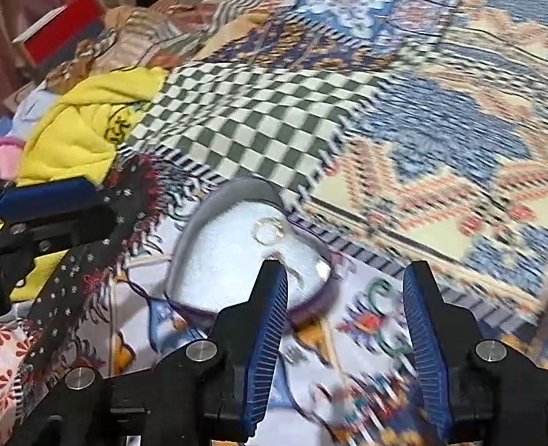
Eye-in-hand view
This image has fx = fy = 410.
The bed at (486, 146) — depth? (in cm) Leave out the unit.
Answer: 25.0
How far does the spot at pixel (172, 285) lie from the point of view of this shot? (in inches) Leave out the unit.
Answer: 9.2
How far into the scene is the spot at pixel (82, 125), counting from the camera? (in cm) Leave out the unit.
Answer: 49.2
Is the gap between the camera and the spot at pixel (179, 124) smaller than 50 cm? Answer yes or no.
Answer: yes
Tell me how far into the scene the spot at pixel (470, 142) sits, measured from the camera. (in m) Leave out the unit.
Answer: 0.255
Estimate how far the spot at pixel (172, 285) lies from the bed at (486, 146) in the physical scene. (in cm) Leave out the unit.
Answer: 22.3
